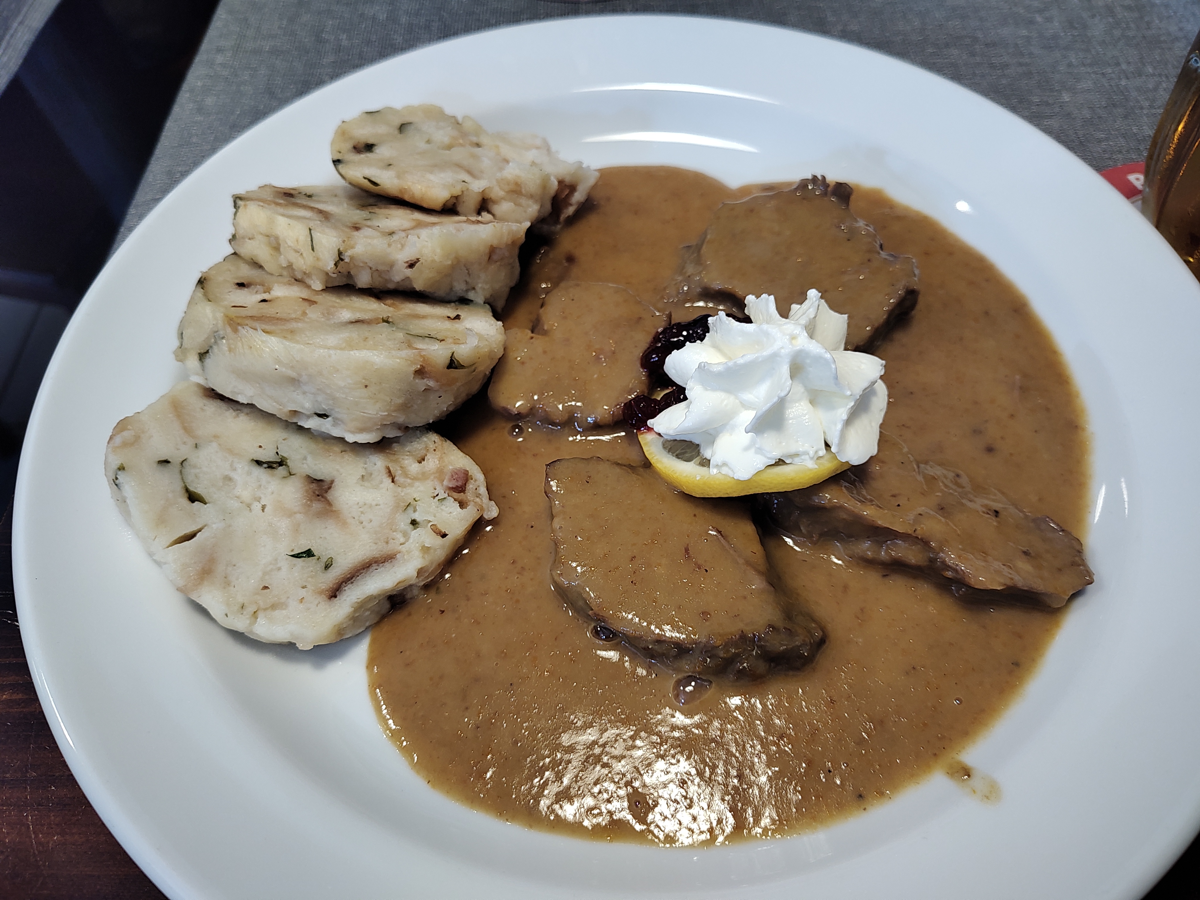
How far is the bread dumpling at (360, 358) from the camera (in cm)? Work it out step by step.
Endpoints: (179, 323), (482, 384)
Real span ~ 7.9 cm
Span in pixels = sqrt((482 - 179)**2 + (384 - 323)**2) = 309 px
Focal length ~ 800 px
Distance = focal length * real span / span in pixels = 800 * 7.9 / 309 = 20.5 cm
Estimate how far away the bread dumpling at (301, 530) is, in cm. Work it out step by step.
Endpoints: (109, 437), (495, 516)
Real span ~ 9.0 cm
Span in pixels = sqrt((495 - 109)**2 + (516 - 437)**2) = 394 px
Distance = focal length * real span / span in pixels = 800 * 9.0 / 394 = 18.3 cm
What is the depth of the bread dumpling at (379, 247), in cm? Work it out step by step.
Endpoints: (234, 226), (517, 259)
Real span ~ 7.9 cm
Span in pixels = sqrt((517 - 234)**2 + (259 - 226)**2) = 285 px
Distance = focal length * real span / span in pixels = 800 * 7.9 / 285 = 22.2 cm
